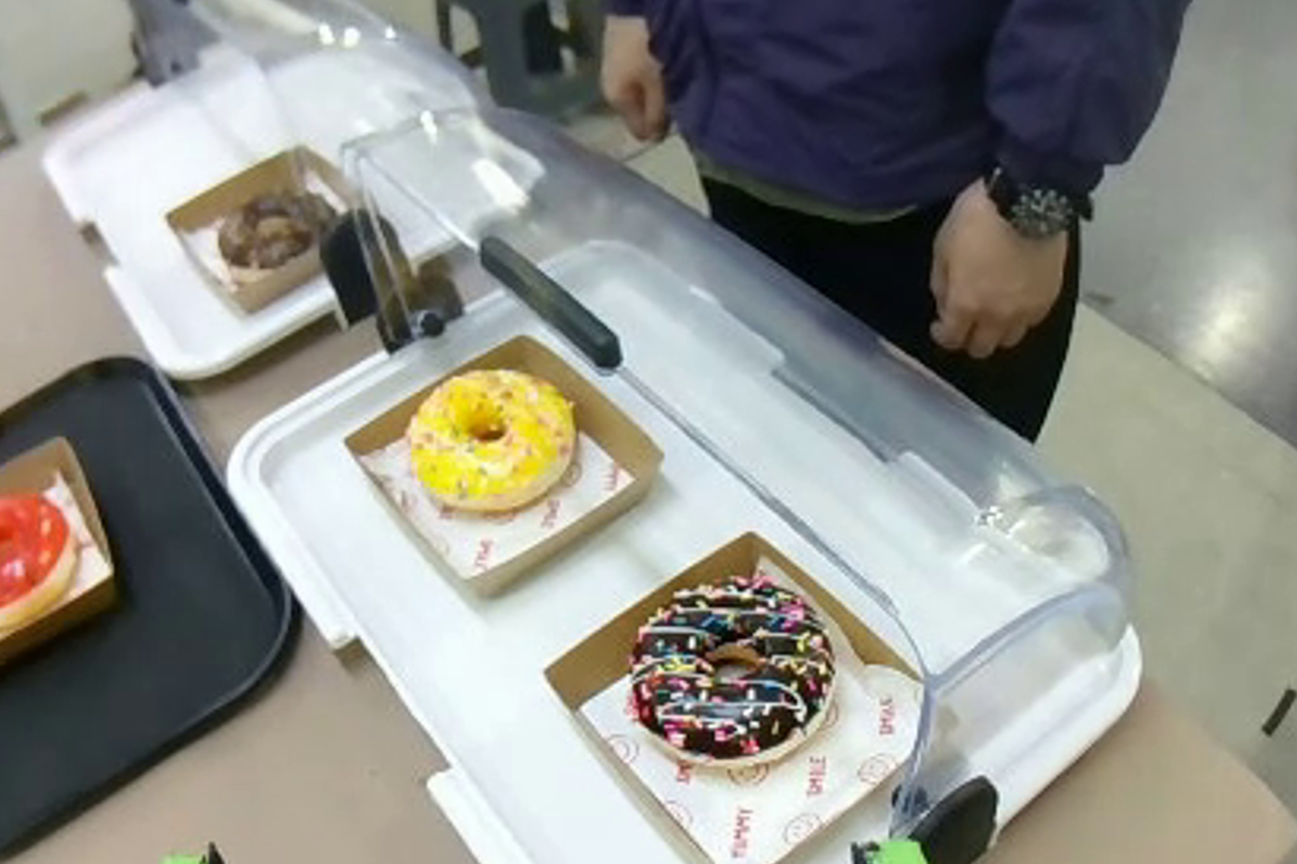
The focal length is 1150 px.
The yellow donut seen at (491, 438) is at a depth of 64.2cm.
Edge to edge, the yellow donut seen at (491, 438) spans 9.4cm.
